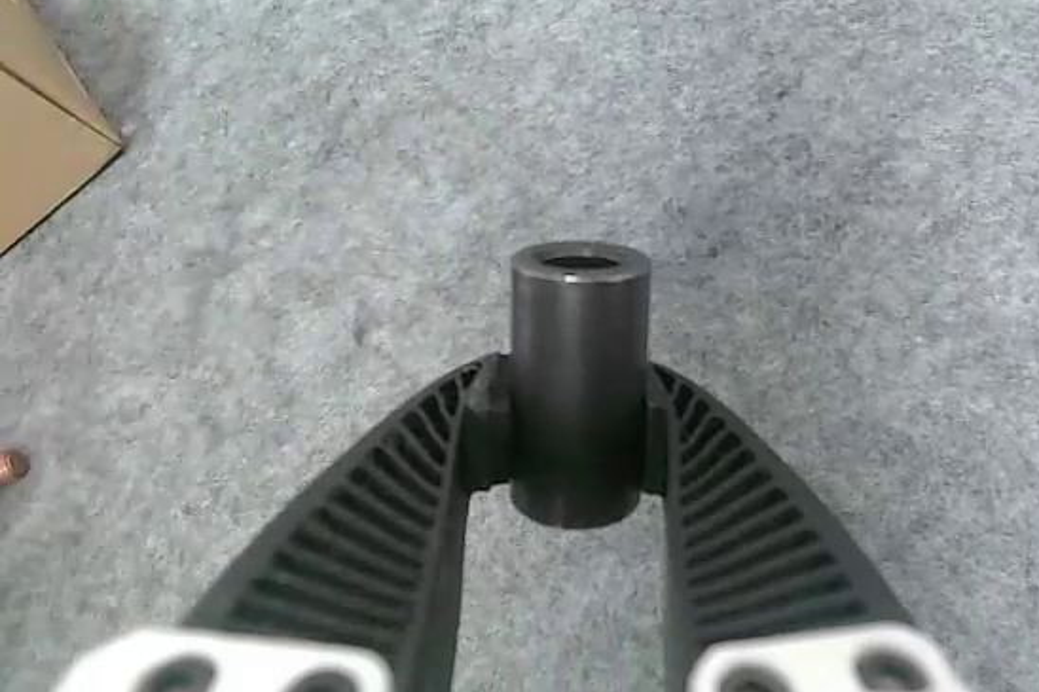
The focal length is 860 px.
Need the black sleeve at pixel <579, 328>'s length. 4.3 centimeters
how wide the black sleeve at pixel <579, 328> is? 1.9 centimeters
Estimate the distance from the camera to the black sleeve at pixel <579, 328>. 12.0 centimeters
